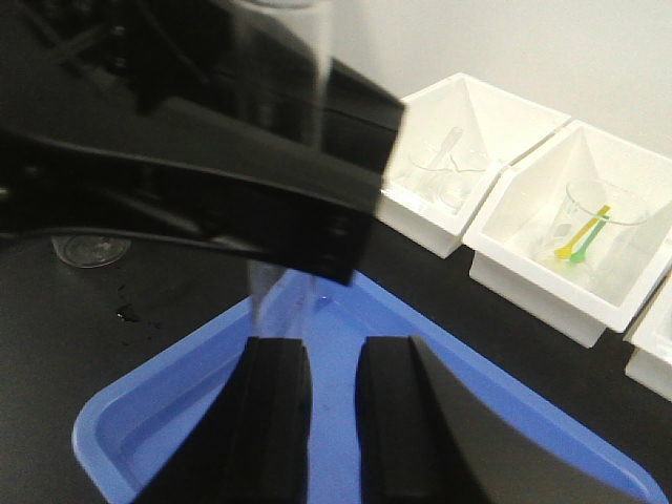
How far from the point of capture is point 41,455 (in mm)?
353

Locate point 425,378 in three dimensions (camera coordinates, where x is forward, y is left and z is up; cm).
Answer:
(9.7, -1.6, -2.6)

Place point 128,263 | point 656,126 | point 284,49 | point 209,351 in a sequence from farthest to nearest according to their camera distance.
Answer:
point 656,126
point 128,263
point 209,351
point 284,49

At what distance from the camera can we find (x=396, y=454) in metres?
0.080

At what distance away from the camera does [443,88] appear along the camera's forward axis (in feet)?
2.138

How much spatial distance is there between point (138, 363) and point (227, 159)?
37.1 centimetres

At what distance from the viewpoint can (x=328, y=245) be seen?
0.340 ft

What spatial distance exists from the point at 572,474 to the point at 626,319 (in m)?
0.422

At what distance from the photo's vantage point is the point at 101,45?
13.9cm

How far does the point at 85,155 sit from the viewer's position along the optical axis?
0.084 m

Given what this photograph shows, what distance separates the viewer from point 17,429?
0.364 m

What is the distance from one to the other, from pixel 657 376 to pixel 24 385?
507 mm

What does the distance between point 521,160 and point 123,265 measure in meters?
0.401

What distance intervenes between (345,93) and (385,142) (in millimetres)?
18

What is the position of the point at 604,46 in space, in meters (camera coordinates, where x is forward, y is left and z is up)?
(0.620, -0.311, 0.225)

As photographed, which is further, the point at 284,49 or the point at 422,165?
the point at 422,165

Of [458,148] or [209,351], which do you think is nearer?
[209,351]

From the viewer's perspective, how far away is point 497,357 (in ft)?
1.534

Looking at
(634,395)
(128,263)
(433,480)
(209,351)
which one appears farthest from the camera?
(128,263)

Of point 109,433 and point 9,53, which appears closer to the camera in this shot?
point 9,53

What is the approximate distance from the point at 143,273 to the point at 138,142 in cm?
43.6

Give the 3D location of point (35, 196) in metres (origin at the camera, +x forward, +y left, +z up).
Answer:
(0.090, 0.052, 0.007)

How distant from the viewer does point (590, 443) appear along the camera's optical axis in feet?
1.239
